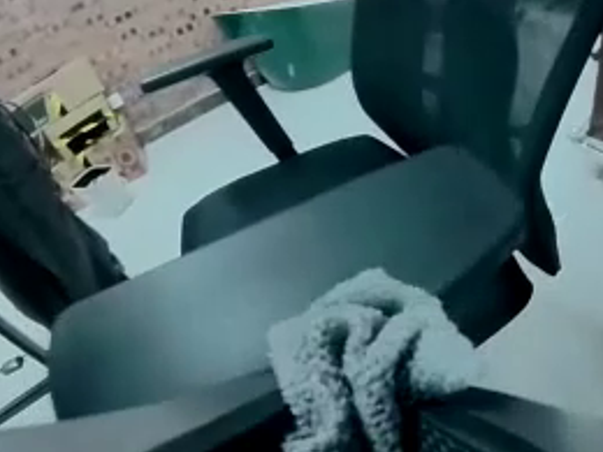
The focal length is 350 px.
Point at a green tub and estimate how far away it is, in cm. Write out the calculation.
Position in the image: (309, 31)
Edge pixels: (283, 2), (298, 89)
Size in the image = sqrt((298 - 283)**2 + (89 - 2)**2) = 88 px
True size ~ 66.7 cm
Distance = focal length * true size / size in the image = 350 * 66.7 / 88 = 265.3 cm
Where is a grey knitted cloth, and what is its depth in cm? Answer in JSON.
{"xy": [376, 348], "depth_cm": 8.7}
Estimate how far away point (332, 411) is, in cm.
7.9
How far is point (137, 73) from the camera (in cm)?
235.0
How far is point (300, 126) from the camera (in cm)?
226.0
